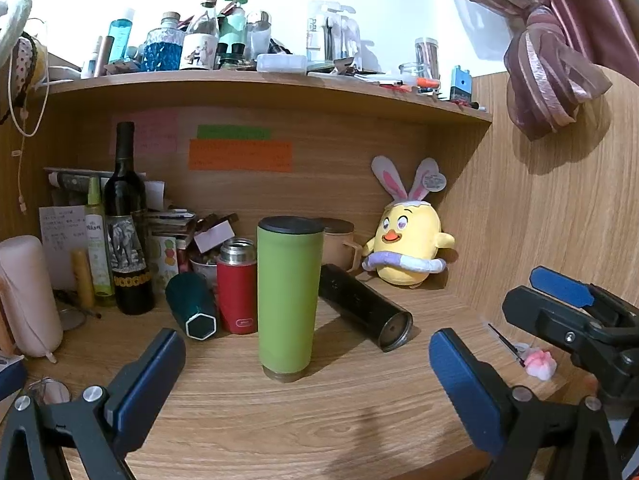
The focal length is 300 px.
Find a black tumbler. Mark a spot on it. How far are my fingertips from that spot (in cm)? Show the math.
Where the fingertips would meet: pixel (306, 325), depth ≈ 13.1 cm
Black tumbler: pixel (384, 321), depth ≈ 36.2 cm
Ahead = object depth - fingertip depth = 36.2 - 13.1 = 23.1 cm
Right of the fingertips ≈ 9.9 cm
Down from the fingertips ≈ 5.9 cm
Distance = √(ahead² + right² + down²) = √(23.1² + 9.9² + 5.9²) = 25.8 cm
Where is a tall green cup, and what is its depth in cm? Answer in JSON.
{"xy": [290, 243], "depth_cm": 26.1}
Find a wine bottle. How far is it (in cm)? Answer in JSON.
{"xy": [125, 189], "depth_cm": 35.7}
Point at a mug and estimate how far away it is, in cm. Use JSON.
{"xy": [341, 252], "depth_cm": 56.5}
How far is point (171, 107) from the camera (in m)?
0.487
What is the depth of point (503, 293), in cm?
42.3
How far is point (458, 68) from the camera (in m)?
0.435
